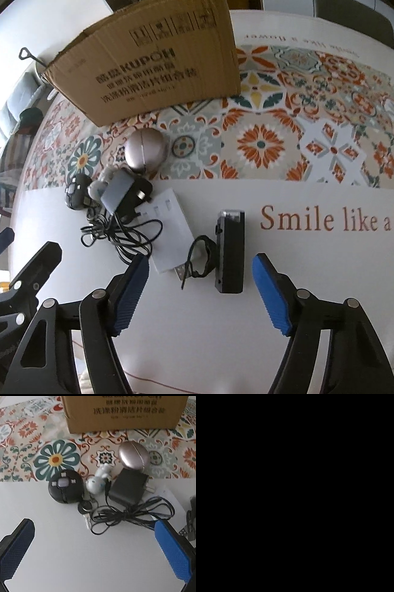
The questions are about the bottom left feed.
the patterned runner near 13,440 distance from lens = 301 mm
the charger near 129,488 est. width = 44 mm
